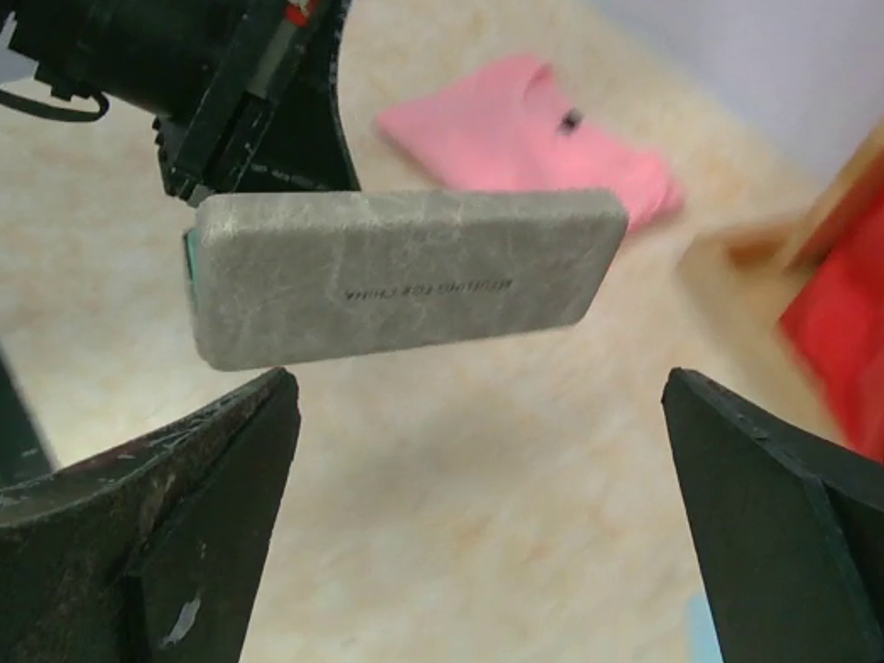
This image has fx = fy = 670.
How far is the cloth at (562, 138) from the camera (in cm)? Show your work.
Physical size ~ 24.9 cm
Endpoints: (407, 103), (664, 161)
Size in pixels = sqrt((664 - 407)**2 + (161 - 103)**2) = 263 px
Distance from the camera = focal length * physical size / size in pixels = 670 * 24.9 / 263 = 63.4 cm
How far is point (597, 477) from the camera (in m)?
0.457
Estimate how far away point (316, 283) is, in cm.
22.0
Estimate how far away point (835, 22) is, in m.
0.628
